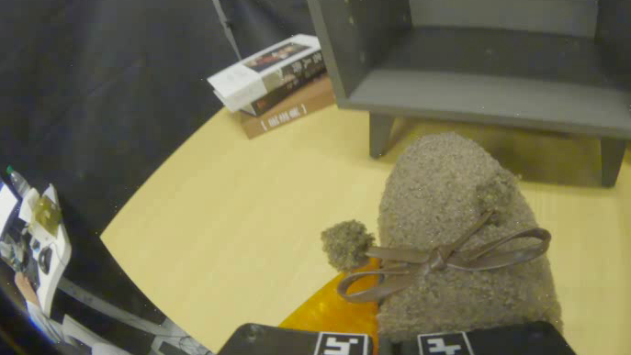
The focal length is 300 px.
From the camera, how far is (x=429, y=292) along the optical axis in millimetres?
93

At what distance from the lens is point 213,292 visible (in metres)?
0.35

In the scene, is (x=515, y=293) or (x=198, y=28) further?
(x=198, y=28)

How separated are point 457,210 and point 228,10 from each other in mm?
1095

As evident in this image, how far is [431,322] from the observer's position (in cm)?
8.1

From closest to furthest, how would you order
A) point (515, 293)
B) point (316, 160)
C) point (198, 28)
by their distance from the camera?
point (515, 293)
point (316, 160)
point (198, 28)

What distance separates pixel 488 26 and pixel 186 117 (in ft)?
3.27

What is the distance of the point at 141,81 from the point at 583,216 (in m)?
1.18

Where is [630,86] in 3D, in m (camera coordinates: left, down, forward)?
(-0.364, -0.109, 0.178)

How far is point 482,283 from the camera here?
0.09m

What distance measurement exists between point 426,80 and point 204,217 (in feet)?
1.33

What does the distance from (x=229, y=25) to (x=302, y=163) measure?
79.9 centimetres

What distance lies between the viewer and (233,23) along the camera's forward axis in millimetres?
909

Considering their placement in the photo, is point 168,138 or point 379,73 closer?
point 379,73

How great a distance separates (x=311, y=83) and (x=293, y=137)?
145mm

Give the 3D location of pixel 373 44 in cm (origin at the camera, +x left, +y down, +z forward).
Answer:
(-7.4, -21.2, 36.8)

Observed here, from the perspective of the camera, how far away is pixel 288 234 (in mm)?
386

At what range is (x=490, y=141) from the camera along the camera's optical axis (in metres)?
0.39

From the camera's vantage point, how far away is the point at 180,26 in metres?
0.81

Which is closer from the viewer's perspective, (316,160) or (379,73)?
(379,73)

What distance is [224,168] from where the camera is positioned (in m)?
0.54

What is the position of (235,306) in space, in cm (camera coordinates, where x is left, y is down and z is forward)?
(11.0, 18.6, 32.7)

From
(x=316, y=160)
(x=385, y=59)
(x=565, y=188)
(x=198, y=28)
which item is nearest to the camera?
(x=565, y=188)
